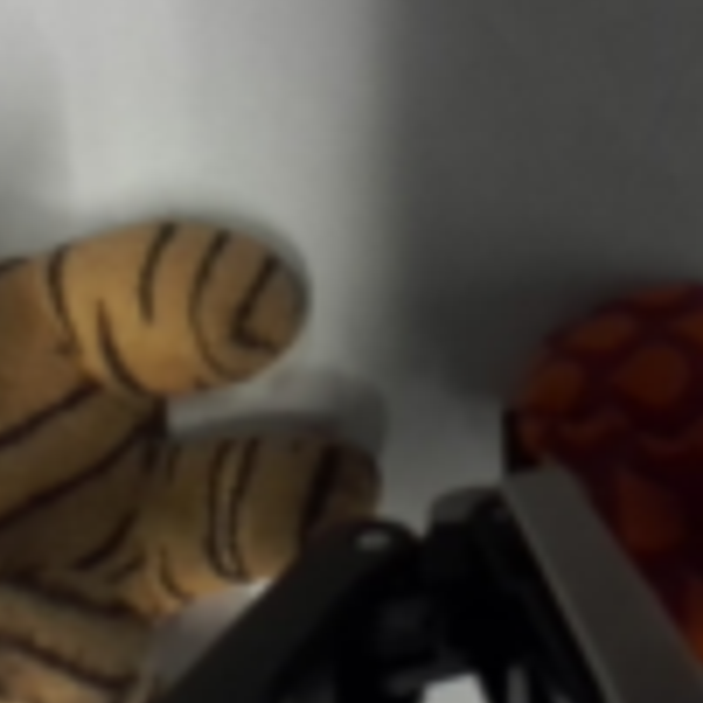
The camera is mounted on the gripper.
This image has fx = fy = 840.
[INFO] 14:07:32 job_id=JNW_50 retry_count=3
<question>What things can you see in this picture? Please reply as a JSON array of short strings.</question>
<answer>["tan plush with dark stripes", "reddish-orange object with a scale-like pattern", "black and grey gripper", "grey and white background surface"]</answer>
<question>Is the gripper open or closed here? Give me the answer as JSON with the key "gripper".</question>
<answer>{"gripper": "open"}</answer>
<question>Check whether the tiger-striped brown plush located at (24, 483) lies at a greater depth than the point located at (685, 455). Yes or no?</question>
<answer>Yes</answer>
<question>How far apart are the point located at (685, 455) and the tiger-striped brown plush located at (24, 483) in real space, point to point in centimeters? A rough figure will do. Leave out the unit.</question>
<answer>10</answer>
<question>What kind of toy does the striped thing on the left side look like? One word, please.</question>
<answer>Plush</answer>
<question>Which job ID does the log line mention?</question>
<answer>JNW_50</answer>
